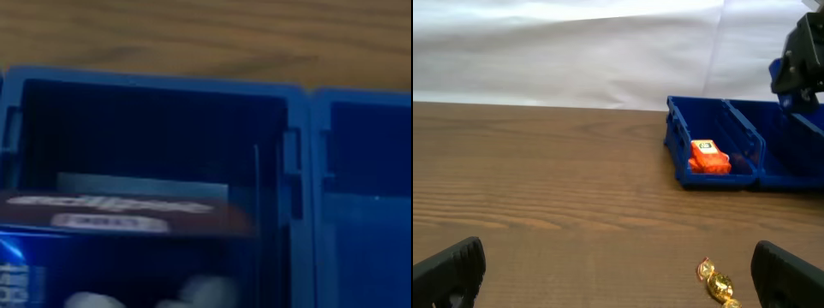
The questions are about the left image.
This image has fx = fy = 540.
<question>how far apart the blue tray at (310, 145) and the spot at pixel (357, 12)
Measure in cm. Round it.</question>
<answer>15</answer>
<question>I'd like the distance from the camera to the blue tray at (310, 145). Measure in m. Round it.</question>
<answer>0.18</answer>
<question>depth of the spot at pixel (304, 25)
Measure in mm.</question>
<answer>296</answer>
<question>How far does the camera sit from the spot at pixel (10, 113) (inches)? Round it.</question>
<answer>7</answer>
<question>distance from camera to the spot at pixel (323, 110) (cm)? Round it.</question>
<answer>19</answer>
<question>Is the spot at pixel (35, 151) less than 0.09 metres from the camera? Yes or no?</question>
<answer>No</answer>
